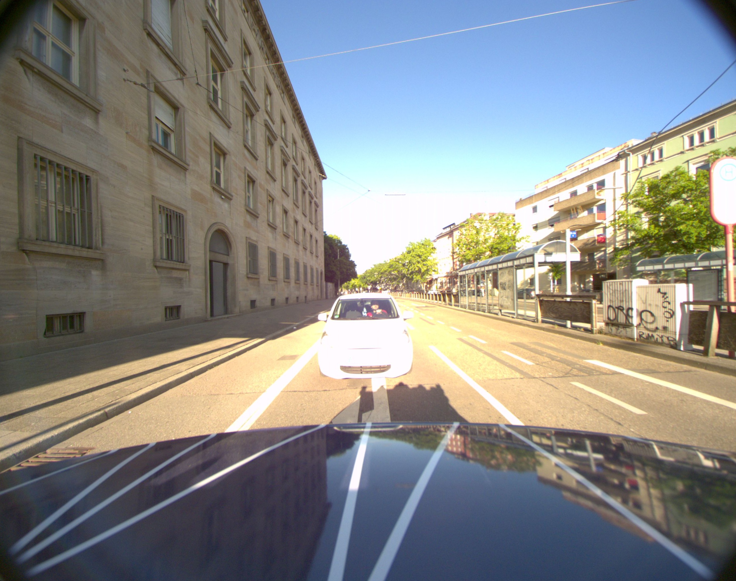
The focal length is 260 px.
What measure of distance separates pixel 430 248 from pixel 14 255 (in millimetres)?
64700

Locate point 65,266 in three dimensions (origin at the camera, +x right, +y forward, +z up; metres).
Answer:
(-7.45, 6.34, 0.65)

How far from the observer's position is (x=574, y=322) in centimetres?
771

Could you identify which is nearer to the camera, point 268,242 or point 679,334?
point 679,334

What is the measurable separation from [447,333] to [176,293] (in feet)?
33.8

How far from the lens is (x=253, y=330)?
10607 millimetres

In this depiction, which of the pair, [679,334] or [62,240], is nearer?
[679,334]

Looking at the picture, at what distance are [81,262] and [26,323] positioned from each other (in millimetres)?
1748

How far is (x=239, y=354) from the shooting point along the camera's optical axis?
6824 millimetres

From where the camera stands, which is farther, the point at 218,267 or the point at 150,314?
the point at 218,267

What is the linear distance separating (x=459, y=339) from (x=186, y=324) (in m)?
10.4

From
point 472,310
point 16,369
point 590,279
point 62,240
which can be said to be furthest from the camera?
point 590,279

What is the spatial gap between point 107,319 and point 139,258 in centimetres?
214

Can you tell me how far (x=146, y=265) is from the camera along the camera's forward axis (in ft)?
28.2

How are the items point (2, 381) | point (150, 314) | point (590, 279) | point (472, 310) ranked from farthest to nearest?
point (590, 279) → point (472, 310) → point (150, 314) → point (2, 381)

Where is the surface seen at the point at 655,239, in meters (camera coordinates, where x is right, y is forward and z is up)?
(24.70, 22.30, 4.62)

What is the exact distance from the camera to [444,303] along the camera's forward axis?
979 inches

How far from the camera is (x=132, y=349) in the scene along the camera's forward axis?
6925 millimetres

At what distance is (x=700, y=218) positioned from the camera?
1841cm

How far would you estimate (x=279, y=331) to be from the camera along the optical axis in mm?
10546

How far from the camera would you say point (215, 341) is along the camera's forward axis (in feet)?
27.2

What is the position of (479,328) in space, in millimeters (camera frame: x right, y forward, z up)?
(4334, 10197, -1377)

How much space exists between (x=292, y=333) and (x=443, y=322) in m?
6.93
